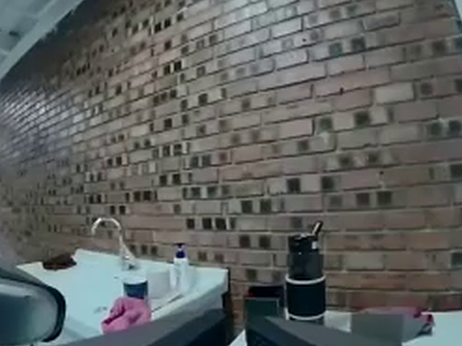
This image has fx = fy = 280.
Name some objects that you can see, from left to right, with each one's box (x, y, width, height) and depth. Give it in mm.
pink cloth: [101, 296, 51, 39]; 650 mm
dark blue cup: [123, 273, 25, 28]; 764 mm
white bottle: [172, 243, 19, 53]; 935 mm
black bottle: [286, 223, 39, 101]; 599 mm

